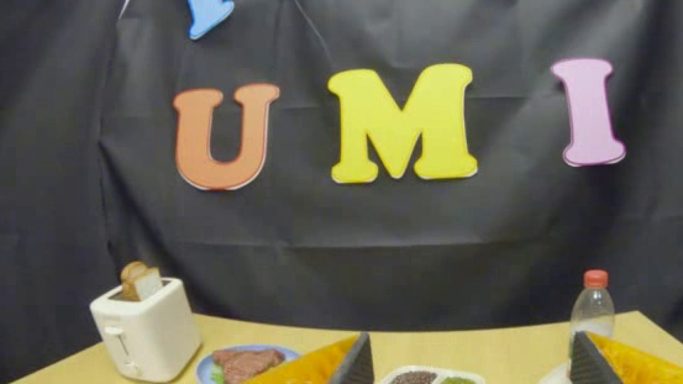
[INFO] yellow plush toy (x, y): No yellow plush toy in this image
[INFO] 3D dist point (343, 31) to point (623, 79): 0.72 m
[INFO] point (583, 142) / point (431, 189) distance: 0.39 m
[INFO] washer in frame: No
